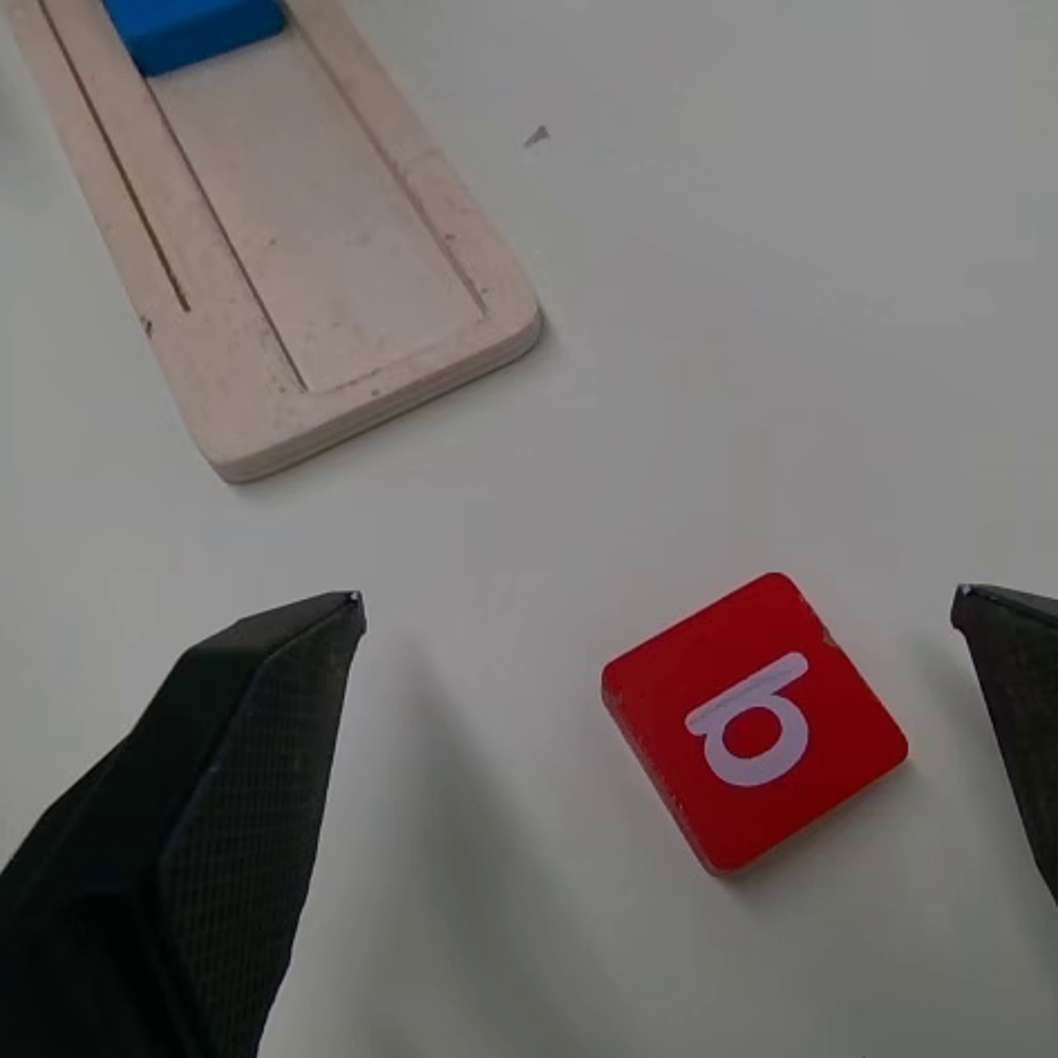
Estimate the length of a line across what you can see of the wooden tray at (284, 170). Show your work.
True size: about 6.1 cm
Endpoints: (110, 249), (413, 112)
Size in the image = sqrt((413 - 110)^2 + (249 - 112)^2) = 333 px
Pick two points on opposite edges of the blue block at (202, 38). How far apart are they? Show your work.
True size: about 2.7 cm
Endpoints: (121, 38), (267, 38)
Size in the image = 267 - 121 = 146 px
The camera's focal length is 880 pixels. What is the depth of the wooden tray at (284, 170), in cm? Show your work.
Distance from the camera = focal length * true size / size in the image = 880 * 6.1 / 333 = 16.1 cm
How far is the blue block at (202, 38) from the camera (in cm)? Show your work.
Distance from the camera = focal length * true size / size in the image = 880 * 2.7 / 146 = 16.3 cm
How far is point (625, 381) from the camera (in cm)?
14.9
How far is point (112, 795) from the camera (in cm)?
6.1
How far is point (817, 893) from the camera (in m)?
0.12
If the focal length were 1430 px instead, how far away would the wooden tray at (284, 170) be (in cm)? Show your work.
Distance from the camera = focal length * true size / size in the image = 1430 * 6.1 / 333 = 26.2 cm
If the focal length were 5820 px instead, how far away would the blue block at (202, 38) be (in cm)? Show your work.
Distance from the camera = focal length * true size / size in the image = 5820 * 2.7 / 146 = 107.6 cm
